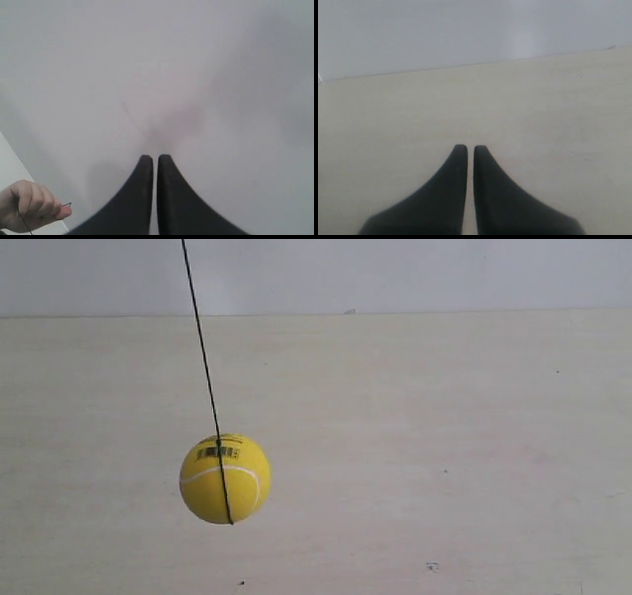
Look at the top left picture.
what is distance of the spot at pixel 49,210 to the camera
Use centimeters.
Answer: 43.6
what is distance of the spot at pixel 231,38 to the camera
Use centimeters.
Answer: 73.4
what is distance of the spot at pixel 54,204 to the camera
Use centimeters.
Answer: 44.1
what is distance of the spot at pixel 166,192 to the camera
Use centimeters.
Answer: 8.2
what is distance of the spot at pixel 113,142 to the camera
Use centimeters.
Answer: 102.0
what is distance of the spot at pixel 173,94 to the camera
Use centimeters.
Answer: 85.1
